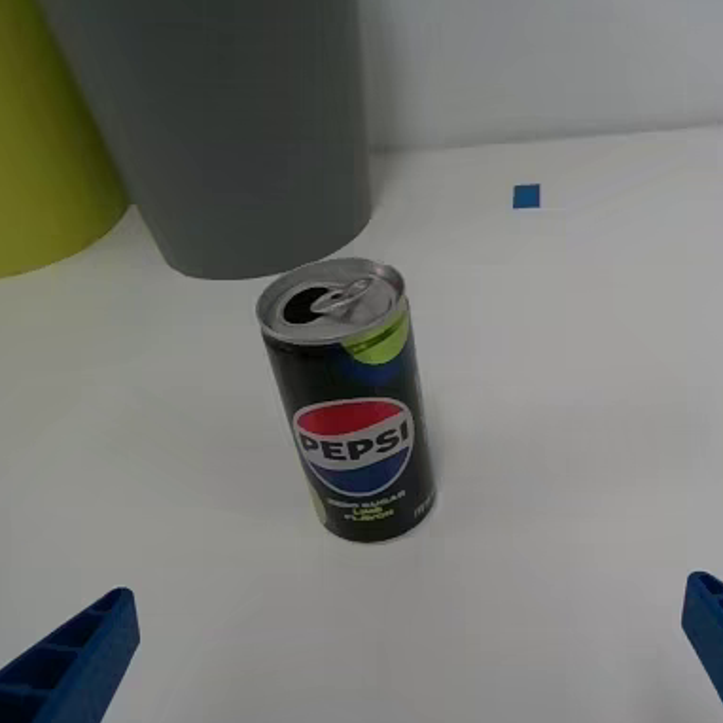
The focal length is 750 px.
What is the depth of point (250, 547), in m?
0.305
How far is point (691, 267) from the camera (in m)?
0.429
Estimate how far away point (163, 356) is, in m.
0.423
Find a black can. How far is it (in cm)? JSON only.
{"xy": [352, 400], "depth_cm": 25.1}
